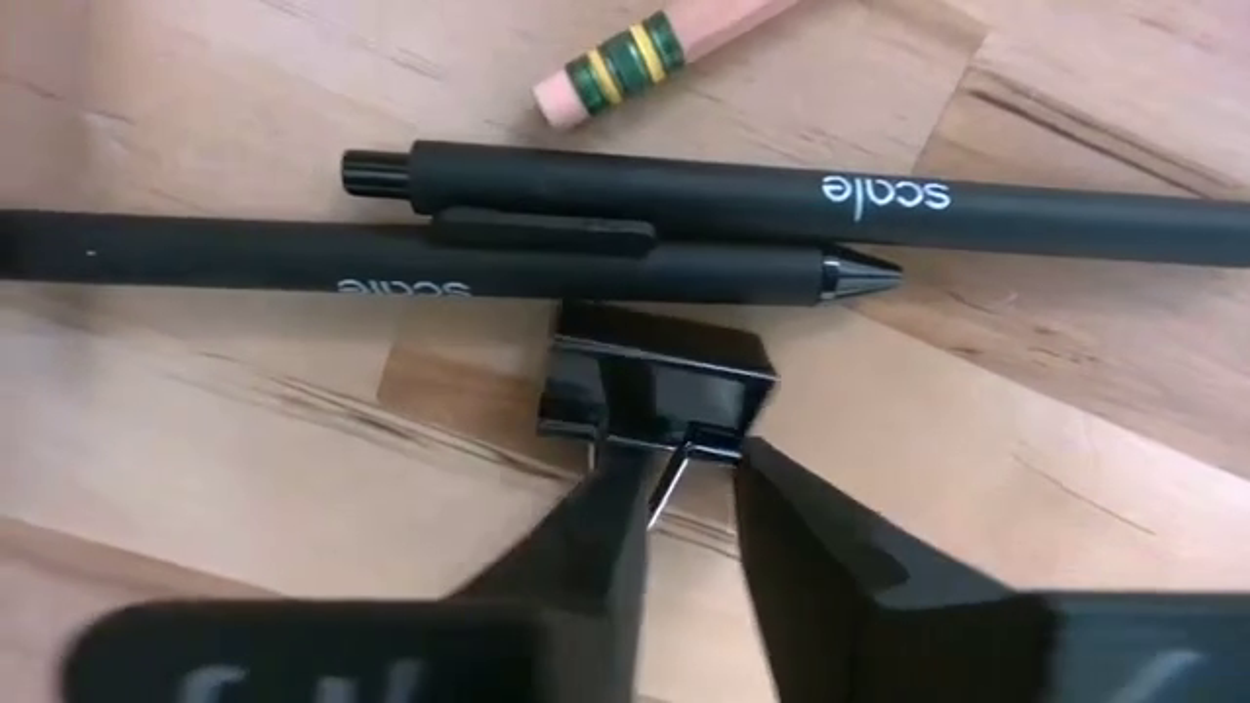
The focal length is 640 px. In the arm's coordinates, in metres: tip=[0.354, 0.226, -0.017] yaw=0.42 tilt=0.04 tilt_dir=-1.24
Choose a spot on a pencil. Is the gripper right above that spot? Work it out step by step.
Pencil: at (635, 65)
Where the gripper would land: (698, 462)
Error right in the picture ≈ -0.011 m
Error up in the picture ≈ 0.062 m
Picture right, in the arm's axes = (cos(yaw), sin(yaw)) = (cos(0.42), sin(0.42)) = (0.913, 0.408)
Picture up, in the arm's axes = (-sin(yaw), cos(yaw)) = (-0.408, 0.913)
Move = error right · picture right + error up · picture up = -0.011 · (0.913, 0.408) + 0.062 · (-0.408, 0.913) = (-0.035, 0.052) m
New position = tip + move = (0.354, 0.226) + (-0.035, 0.052) = (0.319, 0.278) m
Distance to move = √((-0.035)² + 0.052²) = 0.063 m
Lined up (within 0.02 m)? 0.063 ≥ 0.02, so no
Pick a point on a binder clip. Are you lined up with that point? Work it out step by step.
Binder clip: at (659, 383)
Where the gripper would land: (698, 462)
Error right in the picture ≈ -0.007 m
Error up in the picture ≈ 0.018 m
Picture right, in the arm's axes = (cos(yaw), sin(yaw)) = (cos(0.42), sin(0.42)) = (0.913, 0.408)
Picture up, in the arm's axes = (-sin(yaw), cos(yaw)) = (-0.408, 0.913)
Move = error right · picture right + error up · picture up = -0.007 · (0.913, 0.408) + 0.018 · (-0.408, 0.913) = (-0.014, 0.014) m
New position = tip + move = (0.354, 0.226) + (-0.014, 0.014) = (0.340, 0.240) m
Distance to move = √((-0.014)² + 0.014²) = 0.01980 m
Lined up (within 0.02 m)? 0.01980 < 0.02, so yes
